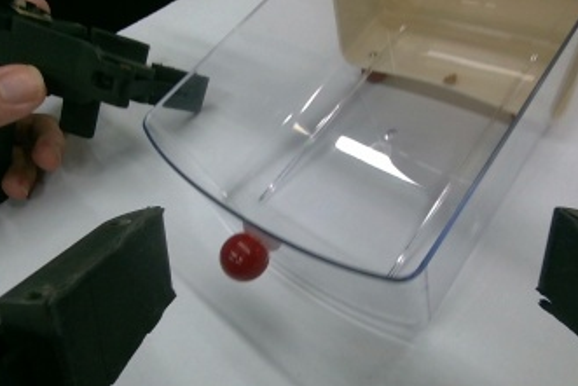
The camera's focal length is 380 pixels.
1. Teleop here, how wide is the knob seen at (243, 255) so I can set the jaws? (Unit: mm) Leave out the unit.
16
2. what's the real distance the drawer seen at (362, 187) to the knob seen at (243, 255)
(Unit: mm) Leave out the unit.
79
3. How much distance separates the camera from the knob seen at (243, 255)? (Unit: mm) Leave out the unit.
129
